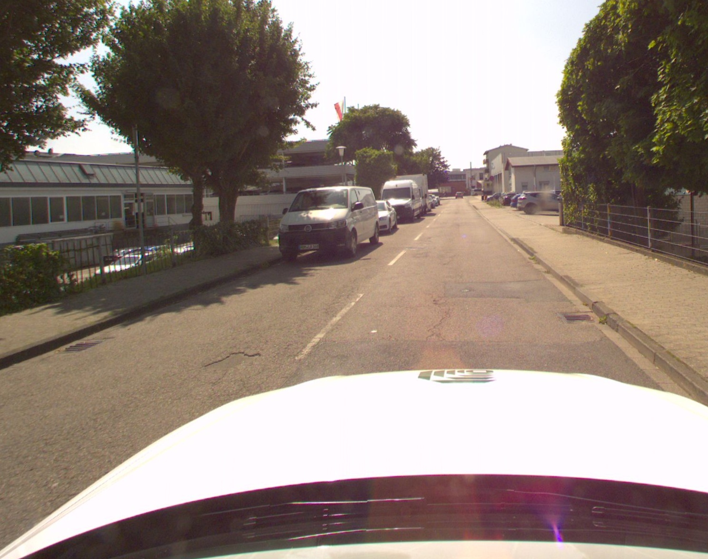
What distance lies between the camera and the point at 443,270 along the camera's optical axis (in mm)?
9140

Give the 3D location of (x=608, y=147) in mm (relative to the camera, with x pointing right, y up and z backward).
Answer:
(6329, 3144, -10193)

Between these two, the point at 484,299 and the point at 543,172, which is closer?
the point at 484,299

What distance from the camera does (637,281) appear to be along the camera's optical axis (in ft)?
21.4

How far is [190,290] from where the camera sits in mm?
9204

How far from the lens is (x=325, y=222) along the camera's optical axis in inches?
471

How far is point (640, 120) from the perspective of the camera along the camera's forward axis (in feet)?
30.4

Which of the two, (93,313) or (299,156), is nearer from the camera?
(93,313)

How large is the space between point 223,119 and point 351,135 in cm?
3734

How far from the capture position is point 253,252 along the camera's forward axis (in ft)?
47.8

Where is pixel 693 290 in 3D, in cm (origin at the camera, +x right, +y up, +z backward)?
(456, -22, -556)

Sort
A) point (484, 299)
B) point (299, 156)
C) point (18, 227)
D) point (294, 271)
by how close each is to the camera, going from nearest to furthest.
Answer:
point (484, 299), point (294, 271), point (18, 227), point (299, 156)

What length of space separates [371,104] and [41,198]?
98.0 feet

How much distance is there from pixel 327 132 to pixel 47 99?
42.7 m

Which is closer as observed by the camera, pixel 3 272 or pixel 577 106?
pixel 3 272

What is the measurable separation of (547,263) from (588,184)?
16.6ft

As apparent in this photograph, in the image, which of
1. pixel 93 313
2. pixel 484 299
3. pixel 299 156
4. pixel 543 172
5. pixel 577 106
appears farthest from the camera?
pixel 543 172

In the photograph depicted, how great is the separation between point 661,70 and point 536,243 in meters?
6.38

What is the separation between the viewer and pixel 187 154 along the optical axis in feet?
41.7

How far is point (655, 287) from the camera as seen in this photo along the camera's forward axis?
6.01 meters

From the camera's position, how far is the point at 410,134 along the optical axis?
163 ft

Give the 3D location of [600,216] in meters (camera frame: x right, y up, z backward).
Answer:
(6.76, 1.61, -11.53)

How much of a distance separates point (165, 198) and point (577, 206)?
144 feet
